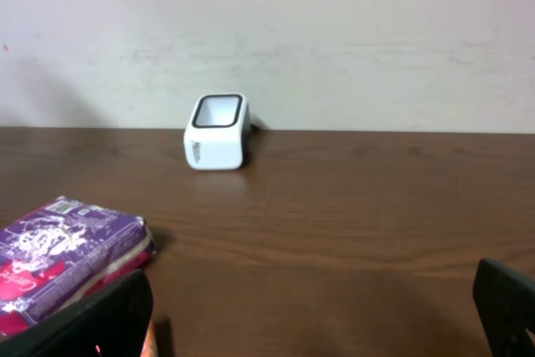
<question>From the jaws, how far left or right is the barcode at (62,207)? (Unit: mm) Answer in a sentence.</question>
<answer>Relative to the jaws, the side-to-side position of the barcode at (62,207) is 254 millimetres left.</answer>
<question>How far is the purple snack pack at (75,243) displaced sideways from the gripper fingers? (Unit: mm) Answer in a sentence.</question>
<answer>Taken left-right from the claw, the purple snack pack at (75,243) is located 203 millimetres left.</answer>
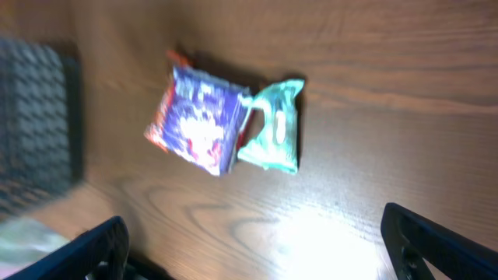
<question>From the jaws, how far left or right is the teal wrapper at (270,151)? (Unit: mm) Answer in a sentence.</question>
<answer>Relative to the jaws, the side-to-side position of the teal wrapper at (270,151) is 29 millimetres right.</answer>
